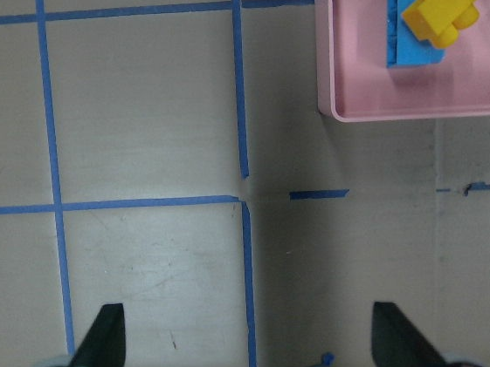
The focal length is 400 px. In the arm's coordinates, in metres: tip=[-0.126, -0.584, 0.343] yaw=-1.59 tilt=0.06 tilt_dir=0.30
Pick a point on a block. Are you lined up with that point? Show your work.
Block: at (445, 11)
Spot straight below the gripper: (236, 192)
Offset right in the image ≈ 0.217 m
Offset up in the image ≈ 0.193 m
Image right, in the arm's axes = (cos(yaw), sin(yaw)) = (cos(-1.59), sin(-1.59)) = (-0.019, -1.000)
Image up, in the arm's axes = (-sin(yaw), cos(yaw)) = (1.000, -0.019)
Move = offset right · image right + offset up · image up = 0.217 · (-0.019, -1.000) + 0.193 · (1.000, -0.019) = (0.189, -0.221) m
Target = tip + move = (-0.126, -0.584) + (0.189, -0.221) = (0.063, -0.805) m
Length of the move = √(0.189² + (-0.221)²) = 0.291 m
Lined up (within 0.02 m)? 0.291 ≥ 0.02, so no
